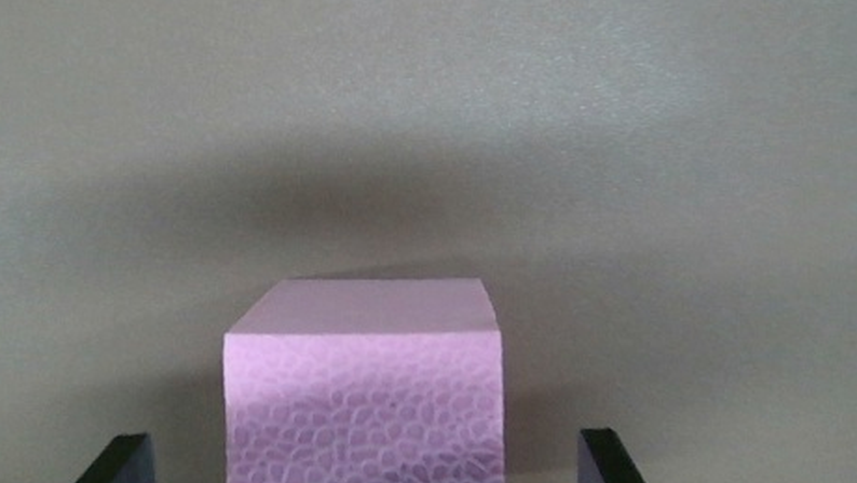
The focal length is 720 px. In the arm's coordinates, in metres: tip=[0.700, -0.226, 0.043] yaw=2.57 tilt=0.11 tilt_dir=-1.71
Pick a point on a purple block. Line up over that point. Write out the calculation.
Purple block: at (364, 385)
Spot straight below the gripper: (368, 440)
Error right in the picture ~ 0.001 m
Error up in the picture ~ 0.016 m
Picture right, in the arm's axes = (cos(yaw), sin(yaw)) = (cos(2.57), sin(2.57)) = (-0.841, 0.541)
Picture up, in the arm's axes = (-sin(yaw), cos(yaw)) = (-0.541, -0.841)
Move = error right * picture right + error up * picture up = 0.001 * (-0.841, 0.541) + 0.016 * (-0.541, -0.841) = (-0.009, -0.013) m
Goal = tip + move = (0.700, -0.226) + (-0.009, -0.013) = (0.691, -0.239) m
Distance to move = sqrt((-0.009)**2 + (-0.013)**2) = 0.016 m
Lined up to begin with (within 0.02 m)? 0.016 < 0.02, so yes
